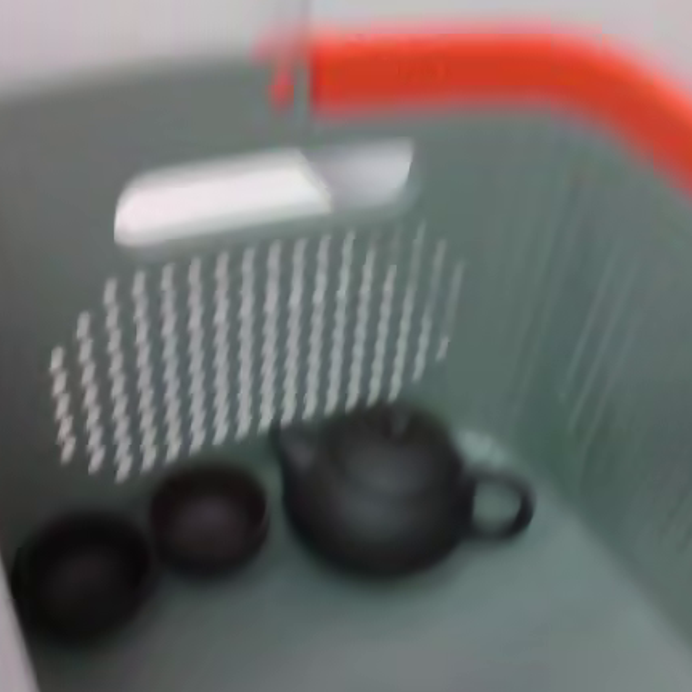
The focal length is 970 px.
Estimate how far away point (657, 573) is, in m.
0.41
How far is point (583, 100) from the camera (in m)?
0.36
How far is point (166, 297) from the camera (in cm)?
34.5
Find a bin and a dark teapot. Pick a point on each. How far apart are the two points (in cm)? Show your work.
Bin: at (625, 400), depth ~ 39.7 cm
Dark teapot: at (392, 488), depth ~ 37.7 cm
Offset in the image plane ~ 10.0 cm
Depth offset = 39.7 - 37.7 = 2.0 cm
Straight-line distance = sqrt(offset in the image plane**2 + depth offset**2) = sqrt(10.0**2 + 2.0**2) = 10.2 cm
